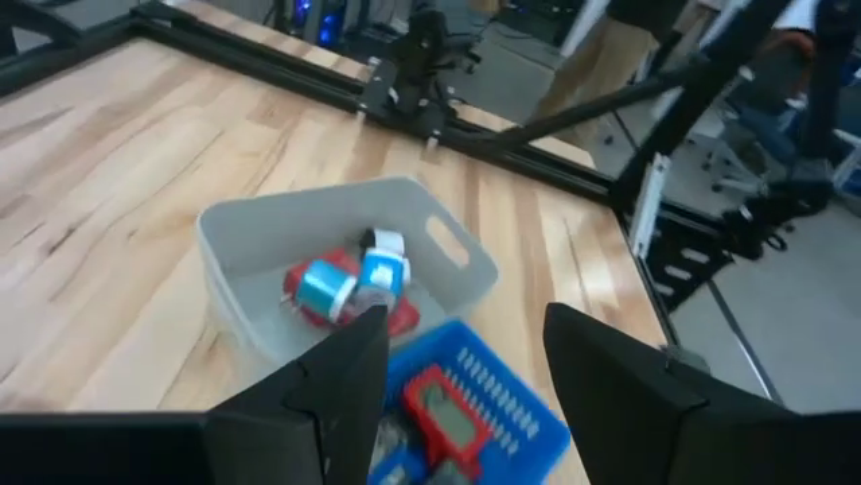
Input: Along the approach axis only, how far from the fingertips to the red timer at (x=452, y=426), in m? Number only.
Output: 0.14
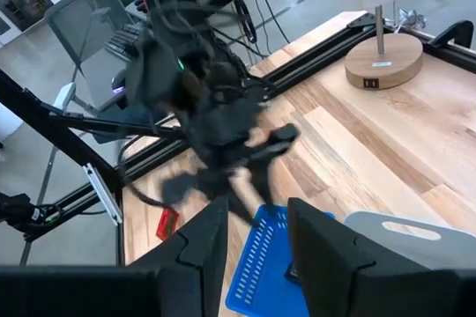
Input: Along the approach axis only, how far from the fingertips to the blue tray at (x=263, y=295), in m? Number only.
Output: 0.22
